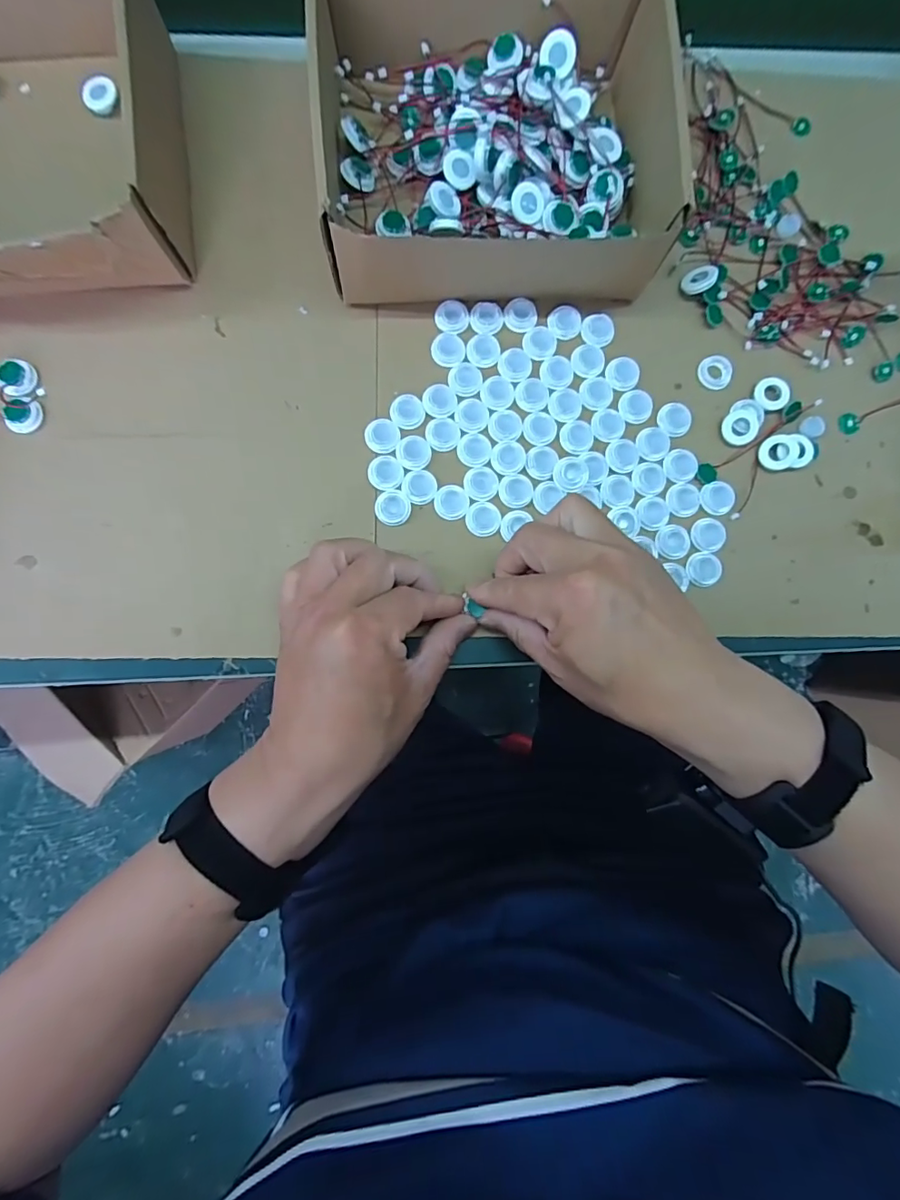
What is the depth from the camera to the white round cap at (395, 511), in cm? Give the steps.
Edges: (374, 508), (411, 508)
Real size across the view ≈ 2.4 cm
Size in pixels = 411 - 374 = 37 px
Focal length ≈ 510 px
Depth = focal length * real size / size in pixels = 510 * 2.4 / 37 = 33.1 cm
